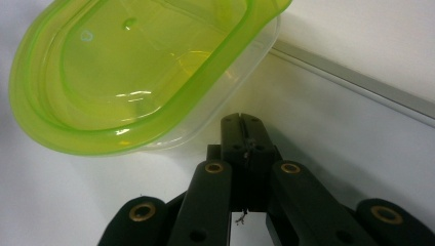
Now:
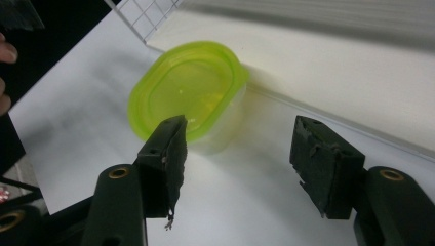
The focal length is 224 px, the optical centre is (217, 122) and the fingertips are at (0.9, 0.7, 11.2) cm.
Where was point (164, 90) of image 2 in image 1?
[101, 26]
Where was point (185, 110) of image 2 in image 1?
[136, 70]
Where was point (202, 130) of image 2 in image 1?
[166, 116]
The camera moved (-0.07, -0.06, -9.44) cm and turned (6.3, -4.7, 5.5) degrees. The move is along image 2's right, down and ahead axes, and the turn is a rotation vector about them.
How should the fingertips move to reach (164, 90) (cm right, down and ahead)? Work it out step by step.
In image 1: (101, 26)
Lens distortion: small
With the camera's turn undone = (101, 26) rotated by (-6.3, 4.7, -5.5) degrees = (120, 67)
Parallax in x = 120 - 164 = -44 px
Pixels from centre = 120 - 217 = -97 px
Depth = (focal length × move right - pixels from centre × move ahead) / parallax = (224 × (-0.07) - (-97) × (-9.44)) / (-44) = (-15.68 - 915.68) / (-44) = -931.36 / (-44) = 21.2 cm
Right of the camera = (x - centre x) × depth / focal length = (164 - 217) × 21.2 / 224 = -5.0 cm
Down from the camera = (y - centre y) × depth / focal length = (90 - 122) × 21.2 / 224 = -3.0 cm
From the fingertips = (right, down, depth) - fingertips = (-5.0, -3.0, 21.2) - (0.9, 0.7, 11.2) = (-5.9, -3.7, 10.0) cm
Between the fingers? no
